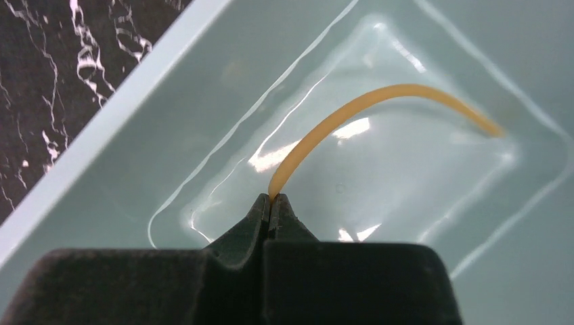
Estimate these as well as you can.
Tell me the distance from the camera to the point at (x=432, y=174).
Its depth is about 237 mm.
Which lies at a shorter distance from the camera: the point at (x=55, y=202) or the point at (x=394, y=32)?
The closer one is the point at (x=55, y=202).
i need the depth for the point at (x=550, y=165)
The camera is 199 mm from the point at (x=550, y=165).
